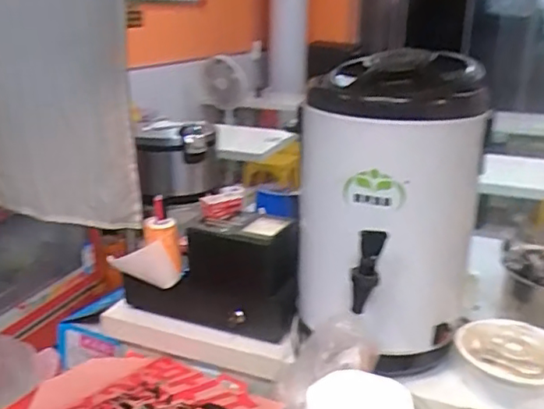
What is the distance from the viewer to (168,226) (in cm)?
105.5

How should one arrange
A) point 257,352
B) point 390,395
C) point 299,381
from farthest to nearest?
point 257,352
point 299,381
point 390,395

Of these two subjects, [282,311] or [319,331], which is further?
[282,311]

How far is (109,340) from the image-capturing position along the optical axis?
4.127 feet

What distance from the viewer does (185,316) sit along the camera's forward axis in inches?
42.36

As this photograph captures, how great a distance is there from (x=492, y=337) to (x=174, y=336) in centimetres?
56.5

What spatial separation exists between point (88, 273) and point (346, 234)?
6.519 feet

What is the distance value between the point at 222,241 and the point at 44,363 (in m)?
0.48

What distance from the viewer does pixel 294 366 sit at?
0.86 meters

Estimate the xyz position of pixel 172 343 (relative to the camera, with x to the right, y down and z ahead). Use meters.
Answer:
(-0.188, 0.262, 1.082)

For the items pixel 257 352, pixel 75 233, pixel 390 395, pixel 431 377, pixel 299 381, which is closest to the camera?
pixel 390 395

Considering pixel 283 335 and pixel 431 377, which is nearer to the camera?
pixel 431 377

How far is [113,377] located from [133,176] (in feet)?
1.46

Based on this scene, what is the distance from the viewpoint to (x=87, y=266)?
2628 mm

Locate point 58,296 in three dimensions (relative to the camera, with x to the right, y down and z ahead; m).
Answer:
(-0.944, 0.408, 2.523)

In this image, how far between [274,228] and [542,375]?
0.50 metres

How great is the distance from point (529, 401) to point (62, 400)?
759 mm

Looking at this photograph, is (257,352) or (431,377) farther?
(257,352)

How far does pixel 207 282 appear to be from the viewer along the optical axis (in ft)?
3.47

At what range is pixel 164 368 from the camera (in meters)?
1.03

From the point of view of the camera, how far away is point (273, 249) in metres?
1.02

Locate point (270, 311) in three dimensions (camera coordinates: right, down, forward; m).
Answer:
(-0.002, 0.191, 1.026)

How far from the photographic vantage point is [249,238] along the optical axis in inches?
40.36
